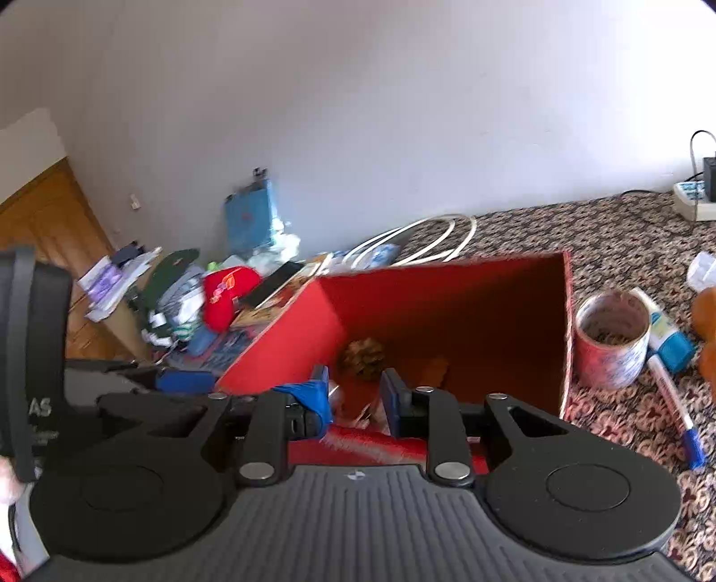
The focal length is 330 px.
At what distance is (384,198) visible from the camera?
75.5 centimetres

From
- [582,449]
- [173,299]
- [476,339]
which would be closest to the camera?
[582,449]

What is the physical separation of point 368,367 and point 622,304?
28.8 cm

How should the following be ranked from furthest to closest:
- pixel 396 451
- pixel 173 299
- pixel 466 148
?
pixel 173 299
pixel 466 148
pixel 396 451

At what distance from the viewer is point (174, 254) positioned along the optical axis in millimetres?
792

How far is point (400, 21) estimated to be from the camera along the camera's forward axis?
0.477m

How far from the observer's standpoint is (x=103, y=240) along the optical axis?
1896mm

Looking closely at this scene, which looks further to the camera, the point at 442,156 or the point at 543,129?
the point at 442,156

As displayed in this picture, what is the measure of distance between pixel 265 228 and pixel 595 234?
769 mm

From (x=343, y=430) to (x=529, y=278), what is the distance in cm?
19.9

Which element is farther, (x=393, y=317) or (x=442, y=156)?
(x=442, y=156)

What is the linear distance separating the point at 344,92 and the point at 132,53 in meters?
0.957

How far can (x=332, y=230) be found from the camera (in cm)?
88.5

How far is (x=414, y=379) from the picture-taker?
1.199ft

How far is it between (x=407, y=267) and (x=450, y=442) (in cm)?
27.1

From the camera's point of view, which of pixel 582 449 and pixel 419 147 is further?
pixel 419 147

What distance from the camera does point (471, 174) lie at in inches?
24.44

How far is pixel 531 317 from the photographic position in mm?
288

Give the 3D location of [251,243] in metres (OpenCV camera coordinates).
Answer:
(-0.304, -0.141, 0.911)

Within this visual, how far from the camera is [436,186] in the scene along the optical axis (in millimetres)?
676

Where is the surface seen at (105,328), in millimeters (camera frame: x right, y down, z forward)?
(-877, 124, 915)

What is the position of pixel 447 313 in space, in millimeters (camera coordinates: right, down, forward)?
(92, 21, 337)

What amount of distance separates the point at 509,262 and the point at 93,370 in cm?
31.8
